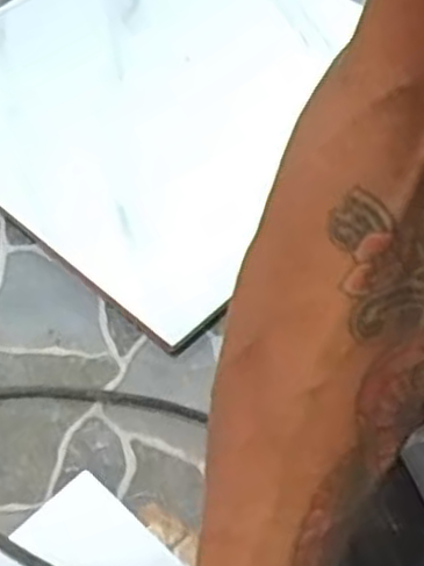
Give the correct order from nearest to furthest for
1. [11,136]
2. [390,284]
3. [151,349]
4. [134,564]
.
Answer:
[390,284] < [134,564] < [151,349] < [11,136]

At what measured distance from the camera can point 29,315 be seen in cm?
60.7

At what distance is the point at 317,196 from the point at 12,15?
0.609 m

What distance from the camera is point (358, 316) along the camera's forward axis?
275mm

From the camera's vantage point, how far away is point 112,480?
0.532m

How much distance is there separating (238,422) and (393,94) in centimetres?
12.0

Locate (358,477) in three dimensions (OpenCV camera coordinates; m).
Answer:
(0.050, 0.067, 0.292)

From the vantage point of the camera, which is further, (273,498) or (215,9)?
(215,9)

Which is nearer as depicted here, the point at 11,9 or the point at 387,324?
the point at 387,324

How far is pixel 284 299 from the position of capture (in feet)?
0.924

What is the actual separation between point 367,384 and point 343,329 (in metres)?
0.022

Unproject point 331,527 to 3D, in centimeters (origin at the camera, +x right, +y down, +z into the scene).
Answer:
(4.1, 8.4, 29.2)

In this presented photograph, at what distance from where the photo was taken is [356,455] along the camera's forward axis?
0.288 metres

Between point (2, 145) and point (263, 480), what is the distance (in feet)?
1.765

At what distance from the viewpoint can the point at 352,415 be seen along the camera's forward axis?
11.15 inches

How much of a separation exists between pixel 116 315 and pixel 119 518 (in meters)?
0.169

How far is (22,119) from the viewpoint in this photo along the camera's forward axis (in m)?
0.744

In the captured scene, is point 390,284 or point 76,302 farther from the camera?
point 76,302

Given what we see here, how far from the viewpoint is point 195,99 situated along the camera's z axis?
0.792m

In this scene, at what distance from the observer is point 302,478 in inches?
11.17

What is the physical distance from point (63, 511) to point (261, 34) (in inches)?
20.15

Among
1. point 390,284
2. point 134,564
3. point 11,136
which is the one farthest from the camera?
point 11,136

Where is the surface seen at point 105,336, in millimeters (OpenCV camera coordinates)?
(-77, 38, 597)
